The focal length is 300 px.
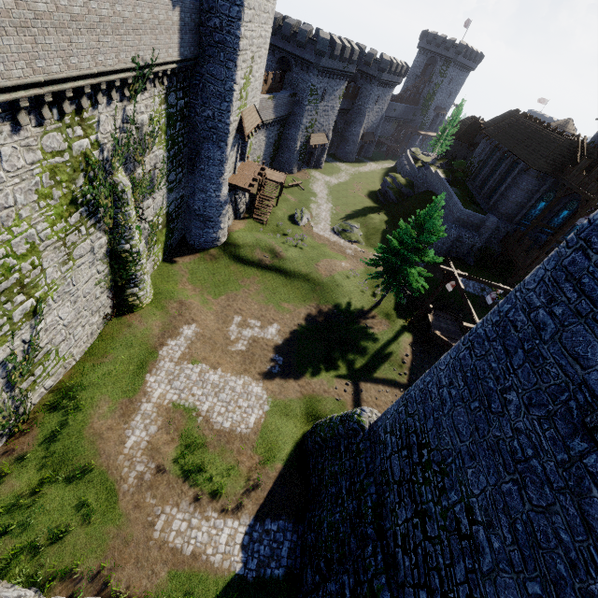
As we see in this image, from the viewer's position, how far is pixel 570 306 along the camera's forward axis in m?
6.20

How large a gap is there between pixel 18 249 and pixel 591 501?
17045mm

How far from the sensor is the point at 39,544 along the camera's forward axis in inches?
445

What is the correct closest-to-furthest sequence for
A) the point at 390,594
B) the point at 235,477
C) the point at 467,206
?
1. the point at 390,594
2. the point at 235,477
3. the point at 467,206

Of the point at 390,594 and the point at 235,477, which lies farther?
the point at 235,477

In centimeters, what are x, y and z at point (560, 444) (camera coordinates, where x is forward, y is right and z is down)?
(562, 491, 273)

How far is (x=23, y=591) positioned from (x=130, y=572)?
3.19 m

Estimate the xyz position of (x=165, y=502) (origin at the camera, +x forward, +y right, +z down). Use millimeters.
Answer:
(13297, -5921, 9038)

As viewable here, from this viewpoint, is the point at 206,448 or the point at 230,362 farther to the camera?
the point at 230,362

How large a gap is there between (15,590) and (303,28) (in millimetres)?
51484

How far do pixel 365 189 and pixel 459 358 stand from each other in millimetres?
49079

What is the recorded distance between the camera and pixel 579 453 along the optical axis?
17.3 feet

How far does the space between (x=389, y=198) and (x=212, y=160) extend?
35.2m

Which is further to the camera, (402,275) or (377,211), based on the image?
(377,211)

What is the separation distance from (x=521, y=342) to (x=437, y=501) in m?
4.86

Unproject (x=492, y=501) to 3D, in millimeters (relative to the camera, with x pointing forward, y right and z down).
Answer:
(6598, 4278, 4464)

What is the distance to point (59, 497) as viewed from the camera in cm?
1241

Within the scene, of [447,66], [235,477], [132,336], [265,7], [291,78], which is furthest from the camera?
[447,66]

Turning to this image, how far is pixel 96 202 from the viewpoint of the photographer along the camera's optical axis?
546 inches

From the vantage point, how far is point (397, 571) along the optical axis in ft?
29.1

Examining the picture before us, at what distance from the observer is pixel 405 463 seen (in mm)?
10023

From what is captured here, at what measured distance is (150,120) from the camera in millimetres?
16250

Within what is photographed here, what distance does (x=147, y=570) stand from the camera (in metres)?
11.6
